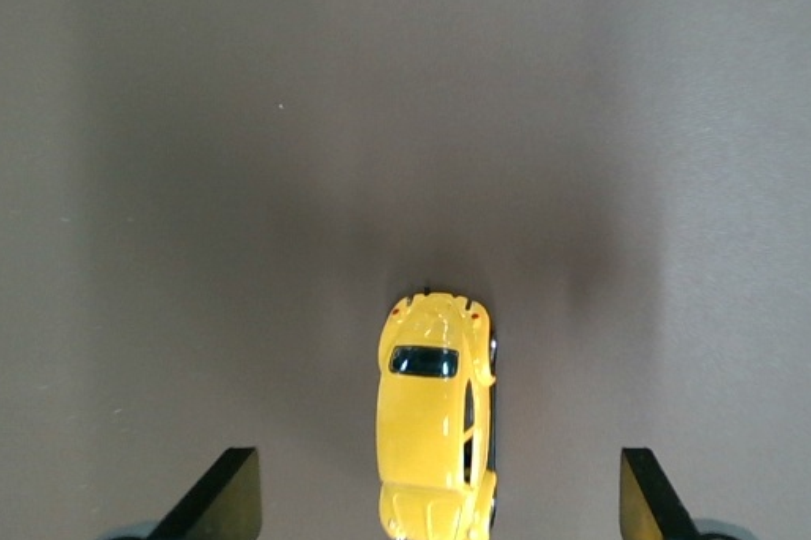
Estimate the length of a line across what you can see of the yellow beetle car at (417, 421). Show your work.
Real size ≈ 4.5 cm
Opposite edges: (376, 421), (493, 421)
Size in pixels = 493 − 376 = 117 px
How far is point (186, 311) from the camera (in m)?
0.27
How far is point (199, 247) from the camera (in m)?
0.26
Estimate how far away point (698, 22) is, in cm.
21.3
